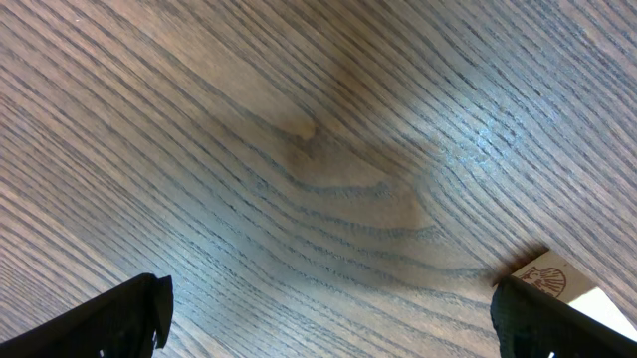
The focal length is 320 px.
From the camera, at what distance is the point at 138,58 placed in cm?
13.9

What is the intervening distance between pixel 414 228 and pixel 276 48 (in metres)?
0.097

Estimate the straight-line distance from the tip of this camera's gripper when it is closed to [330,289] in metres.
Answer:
0.063

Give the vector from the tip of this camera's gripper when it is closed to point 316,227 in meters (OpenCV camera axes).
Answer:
(-0.001, -0.012, 0.053)

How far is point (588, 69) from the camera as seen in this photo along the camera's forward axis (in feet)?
0.399

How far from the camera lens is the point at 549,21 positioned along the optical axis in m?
0.119

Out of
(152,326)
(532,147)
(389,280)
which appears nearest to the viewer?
(152,326)

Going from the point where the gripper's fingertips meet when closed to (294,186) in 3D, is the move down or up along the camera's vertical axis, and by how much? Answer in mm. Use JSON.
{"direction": "up", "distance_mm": 31}

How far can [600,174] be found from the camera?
0.130 m

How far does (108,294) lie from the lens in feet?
0.254

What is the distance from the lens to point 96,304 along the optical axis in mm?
72

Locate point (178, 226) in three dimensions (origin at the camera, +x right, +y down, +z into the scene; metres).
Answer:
(-0.068, 0.022, 0.156)

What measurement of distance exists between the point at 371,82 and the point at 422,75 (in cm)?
2.0

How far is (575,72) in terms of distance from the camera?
4.81 inches

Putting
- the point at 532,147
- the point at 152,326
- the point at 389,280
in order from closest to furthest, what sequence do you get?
1. the point at 152,326
2. the point at 532,147
3. the point at 389,280

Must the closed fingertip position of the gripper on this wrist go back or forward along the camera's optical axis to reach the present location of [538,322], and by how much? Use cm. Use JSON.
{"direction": "back", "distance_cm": 2.1}

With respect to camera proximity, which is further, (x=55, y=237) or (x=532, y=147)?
(x=55, y=237)

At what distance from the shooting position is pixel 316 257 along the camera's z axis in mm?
152

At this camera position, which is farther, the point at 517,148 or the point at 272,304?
the point at 272,304

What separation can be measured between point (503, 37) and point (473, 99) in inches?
0.98

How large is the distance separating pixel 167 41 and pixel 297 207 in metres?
0.090

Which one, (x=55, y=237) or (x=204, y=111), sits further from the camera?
(x=55, y=237)

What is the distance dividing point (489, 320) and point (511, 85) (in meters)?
0.106

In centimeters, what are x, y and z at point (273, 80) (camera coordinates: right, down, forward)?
(-1.9, -4.2, 13.5)

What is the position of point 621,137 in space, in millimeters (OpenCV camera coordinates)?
(119, -17, 126)

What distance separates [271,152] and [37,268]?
0.476 ft

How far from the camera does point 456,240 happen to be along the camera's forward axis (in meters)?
0.143
